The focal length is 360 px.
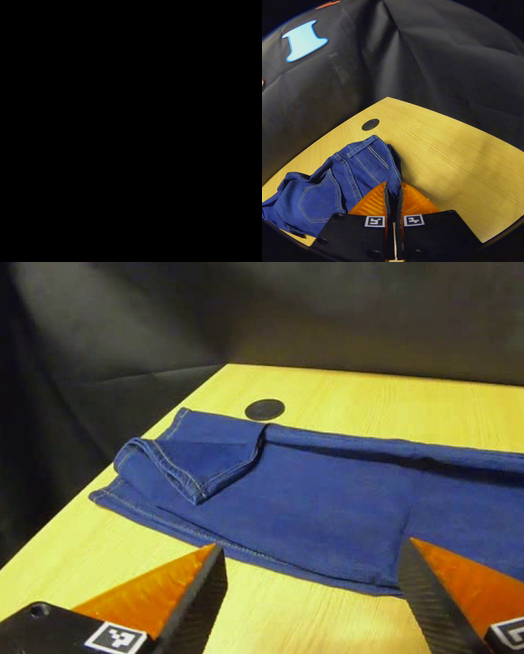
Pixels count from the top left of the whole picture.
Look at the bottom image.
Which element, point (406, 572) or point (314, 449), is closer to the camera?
point (406, 572)

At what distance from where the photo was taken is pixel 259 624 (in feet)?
0.739

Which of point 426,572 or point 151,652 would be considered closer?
point 151,652

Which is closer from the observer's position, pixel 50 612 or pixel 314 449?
pixel 50 612

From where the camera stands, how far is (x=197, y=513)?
1.052 ft

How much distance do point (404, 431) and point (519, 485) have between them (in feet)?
0.536

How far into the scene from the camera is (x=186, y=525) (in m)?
0.313

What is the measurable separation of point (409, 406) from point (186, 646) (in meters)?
0.435

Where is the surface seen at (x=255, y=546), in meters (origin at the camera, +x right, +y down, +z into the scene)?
(-0.006, 0.082, 0.282)

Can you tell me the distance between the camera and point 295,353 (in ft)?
1.759

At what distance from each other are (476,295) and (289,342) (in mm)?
293

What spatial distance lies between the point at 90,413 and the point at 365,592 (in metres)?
0.691

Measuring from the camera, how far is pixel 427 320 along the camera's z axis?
0.410 metres

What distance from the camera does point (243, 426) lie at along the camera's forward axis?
41.4cm

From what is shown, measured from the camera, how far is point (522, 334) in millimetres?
363

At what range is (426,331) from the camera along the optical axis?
0.424 m

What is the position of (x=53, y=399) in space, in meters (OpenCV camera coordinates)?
(-0.470, -0.125, 0.689)
